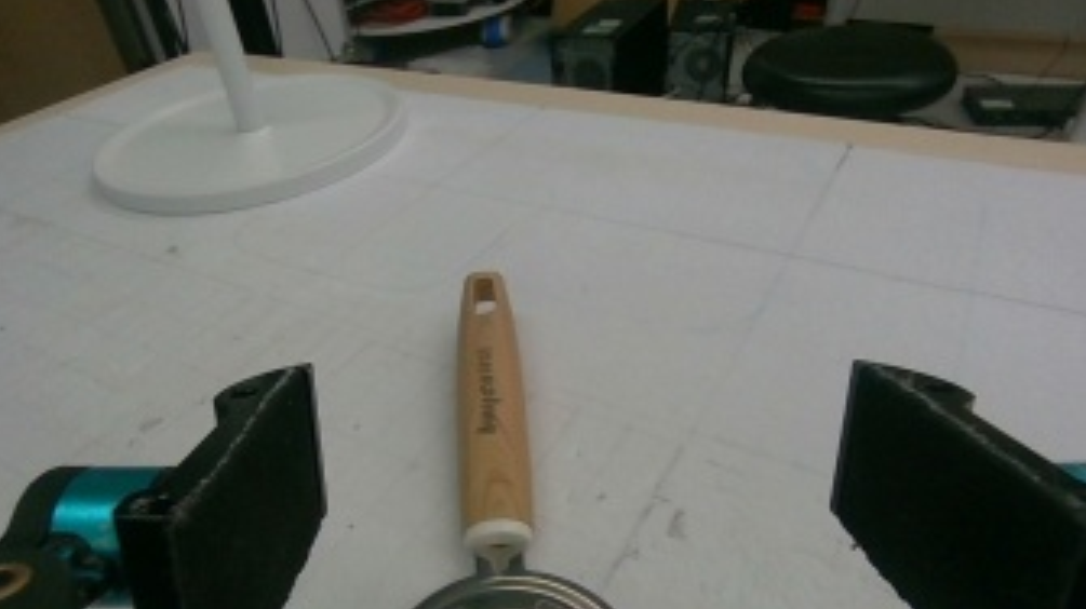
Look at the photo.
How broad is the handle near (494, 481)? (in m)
About 0.021 m, judging by the image.
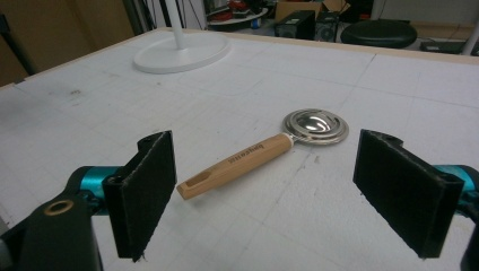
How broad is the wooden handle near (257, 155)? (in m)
About 0.020 m, judging by the image.
